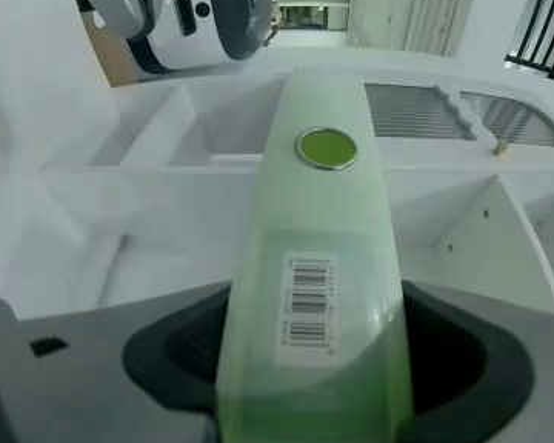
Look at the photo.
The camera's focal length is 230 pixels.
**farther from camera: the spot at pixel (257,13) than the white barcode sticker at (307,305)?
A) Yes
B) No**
A

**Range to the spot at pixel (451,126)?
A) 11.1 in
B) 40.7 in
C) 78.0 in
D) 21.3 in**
A

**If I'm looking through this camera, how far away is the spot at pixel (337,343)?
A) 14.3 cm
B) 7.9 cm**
B

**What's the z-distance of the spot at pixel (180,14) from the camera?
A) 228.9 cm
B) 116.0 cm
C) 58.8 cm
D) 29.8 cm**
C

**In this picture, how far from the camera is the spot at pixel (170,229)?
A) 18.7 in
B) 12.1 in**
A

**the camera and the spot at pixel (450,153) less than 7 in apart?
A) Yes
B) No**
B

